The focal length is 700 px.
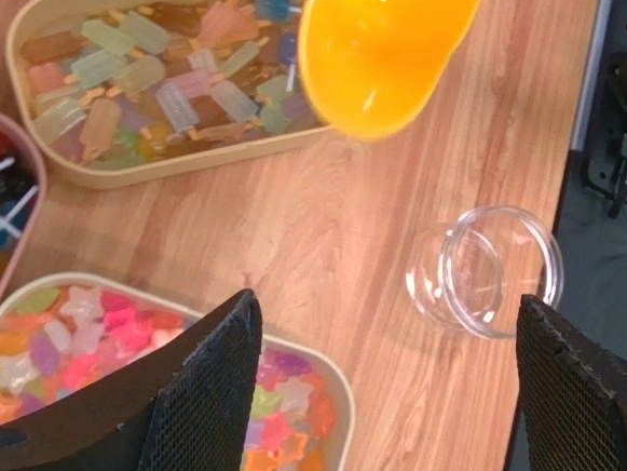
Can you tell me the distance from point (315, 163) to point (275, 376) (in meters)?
0.138

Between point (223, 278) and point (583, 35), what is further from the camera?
point (583, 35)

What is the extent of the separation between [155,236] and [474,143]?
0.235 m

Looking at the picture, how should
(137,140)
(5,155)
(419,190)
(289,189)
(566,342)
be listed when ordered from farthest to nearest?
(419,190)
(289,189)
(137,140)
(5,155)
(566,342)

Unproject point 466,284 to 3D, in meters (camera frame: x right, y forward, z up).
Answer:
(0.107, 0.480, -0.034)

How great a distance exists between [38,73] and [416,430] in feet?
1.005

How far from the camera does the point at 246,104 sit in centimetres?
42.6

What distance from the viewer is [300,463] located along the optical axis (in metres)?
0.400

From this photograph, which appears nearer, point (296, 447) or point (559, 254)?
point (296, 447)

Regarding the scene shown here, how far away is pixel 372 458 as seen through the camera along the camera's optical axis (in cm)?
43.7

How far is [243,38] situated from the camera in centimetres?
43.0

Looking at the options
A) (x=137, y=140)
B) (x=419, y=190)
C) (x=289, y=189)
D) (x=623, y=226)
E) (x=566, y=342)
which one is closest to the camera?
(x=566, y=342)

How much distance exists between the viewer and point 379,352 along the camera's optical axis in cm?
45.0

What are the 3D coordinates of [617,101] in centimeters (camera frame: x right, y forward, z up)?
(24.8, 54.5, 10.9)

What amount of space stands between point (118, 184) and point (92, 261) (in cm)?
4.6

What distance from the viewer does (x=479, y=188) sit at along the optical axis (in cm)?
49.8

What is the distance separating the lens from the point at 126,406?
9.0 centimetres

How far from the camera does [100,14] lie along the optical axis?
1.323 feet

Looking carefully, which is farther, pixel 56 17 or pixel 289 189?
pixel 289 189

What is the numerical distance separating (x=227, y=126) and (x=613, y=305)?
32.0cm

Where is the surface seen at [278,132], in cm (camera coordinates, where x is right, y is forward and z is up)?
(-2.0, 43.0, 6.3)

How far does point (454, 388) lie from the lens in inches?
18.28

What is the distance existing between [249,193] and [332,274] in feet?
0.238
